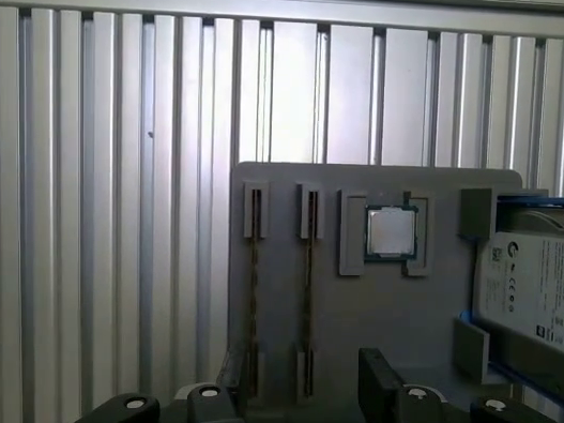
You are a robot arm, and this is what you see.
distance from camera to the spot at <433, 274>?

It's about 29.8 centimetres away.

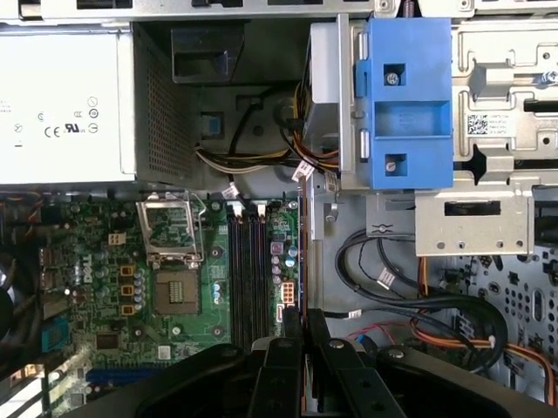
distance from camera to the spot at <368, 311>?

It's about 32.9 centimetres away.

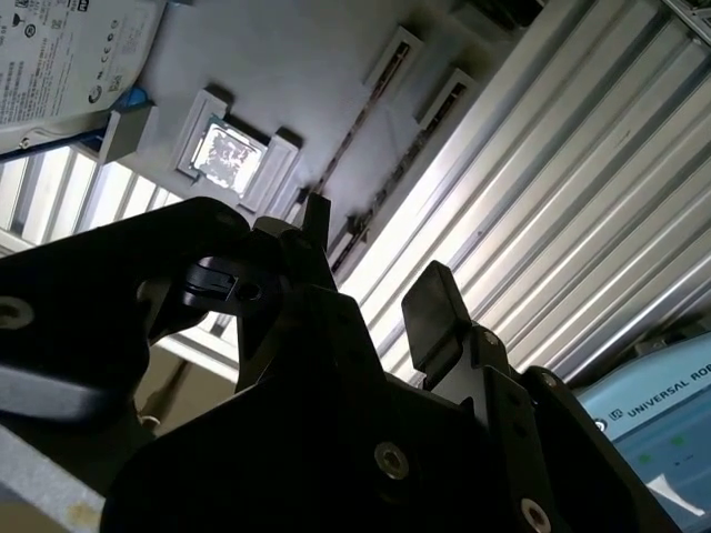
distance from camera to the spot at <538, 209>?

It's about 28.8 centimetres away.

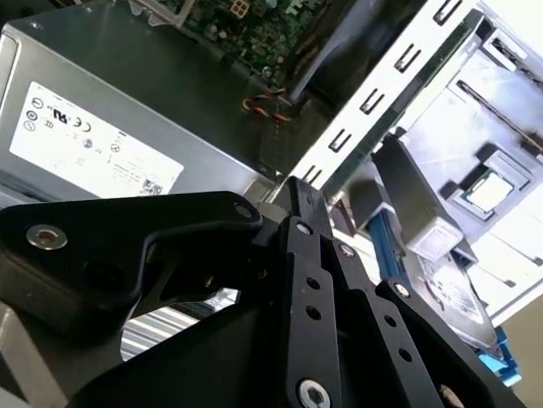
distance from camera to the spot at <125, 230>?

It's about 8.3 centimetres away.

